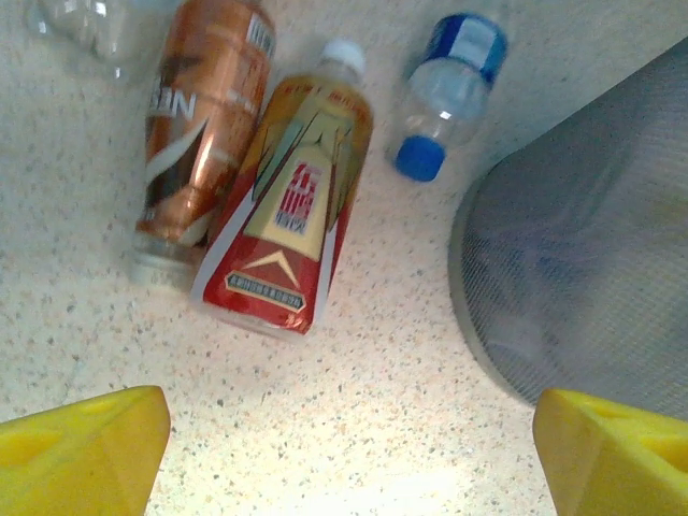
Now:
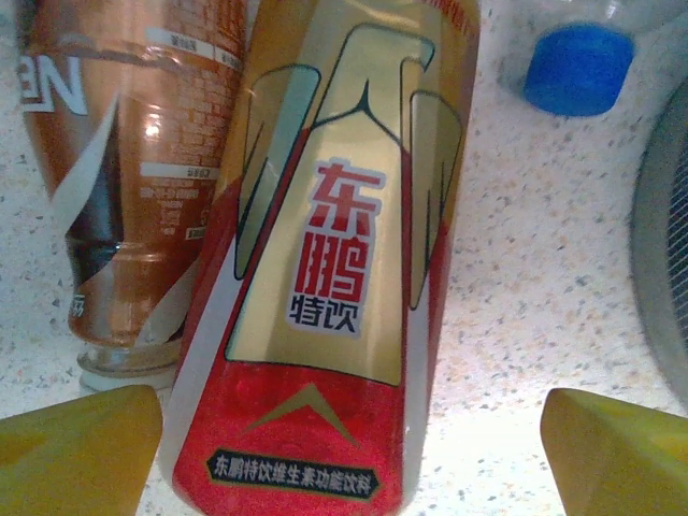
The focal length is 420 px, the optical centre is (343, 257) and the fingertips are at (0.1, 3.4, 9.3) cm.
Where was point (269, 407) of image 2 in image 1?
[259, 258]
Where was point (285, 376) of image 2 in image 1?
[268, 246]
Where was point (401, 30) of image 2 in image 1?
[338, 117]
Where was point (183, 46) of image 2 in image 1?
[240, 102]
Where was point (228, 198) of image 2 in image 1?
[250, 170]
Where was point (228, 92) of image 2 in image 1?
[252, 127]
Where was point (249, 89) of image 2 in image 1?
[267, 126]
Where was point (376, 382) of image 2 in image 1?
[308, 258]
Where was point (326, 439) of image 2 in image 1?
[283, 278]
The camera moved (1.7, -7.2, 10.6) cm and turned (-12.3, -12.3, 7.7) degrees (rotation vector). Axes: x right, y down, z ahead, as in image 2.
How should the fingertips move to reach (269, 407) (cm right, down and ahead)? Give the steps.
Match in image 1: (259, 258)
Lens distortion: small
Without the rotation = (259, 258) rotated by (12.3, 12.3, -7.7) degrees = (344, 173)
Shift in y = 173 - 407 = -234 px
Pixels from centre = 173 - 257 = -84 px
Depth = (focal length · move down - pixels from centre · move ahead) / shift = (420 · (-7.2) - (-84) · 10.6) / (-234) = (-3024 - (-890.4)) / (-234) = -2133.6 / (-234) = 9.1 cm
Right of the camera = (x - centre x) · depth / focal length = (269 - 343) · 9.1 / 420 = -1.6 cm
Down from the camera = (y - centre y) · depth / focal length = (407 - 257) · 9.1 / 420 = 3.2 cm
From the fingertips = (right, down, depth) - fingertips = (-1.6, 3.2, 9.1) - (0.1, 3.4, 9.3) = (-1.7, -0.2, -0.2) cm
Between the fingers? yes
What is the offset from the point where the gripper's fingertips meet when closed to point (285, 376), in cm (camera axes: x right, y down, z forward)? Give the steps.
Match in image 1: (268, 246)
Lens distortion: small
Without the rotation = (268, 246) rotated by (12.3, 12.3, -7.7) degrees = (351, 159)
Shift in y = 159 - 376 = -217 px
Pixels from centre = 159 - 257 = -98 px
Depth = (focal length · move down - pixels from centre · move ahead) / shift = (420 · (-7.2) - (-98) · 10.6) / (-217) = (-3024 - (-1038.8)) / (-217) = -1985.2 / (-217) = 9.1 cm
Right of the camera = (x - centre x) · depth / focal length = (285 - 343) · 9.1 / 420 = -1.3 cm
Down from the camera = (y - centre y) · depth / focal length = (376 - 257) · 9.1 / 420 = 2.6 cm
From the fingertips = (right, down, depth) - fingertips = (-1.3, 2.6, 9.1) - (0.1, 3.4, 9.3) = (-1.4, -0.8, -0.2) cm
Between the fingers? yes
